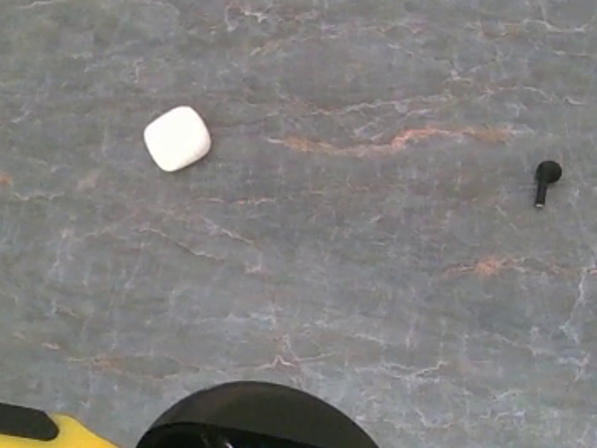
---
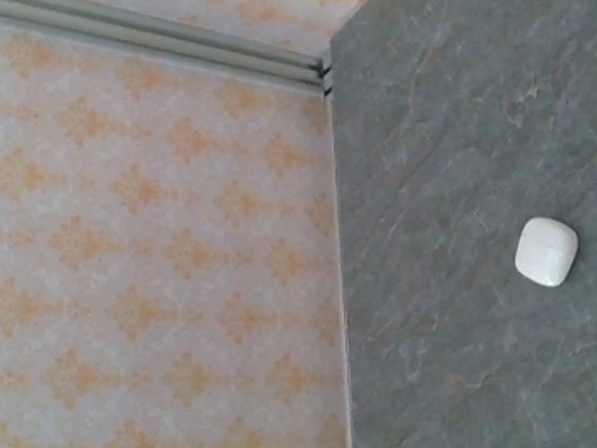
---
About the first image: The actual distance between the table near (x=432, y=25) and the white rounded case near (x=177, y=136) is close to 8.5 in.
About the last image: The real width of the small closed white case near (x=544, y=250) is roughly 1.6 in.
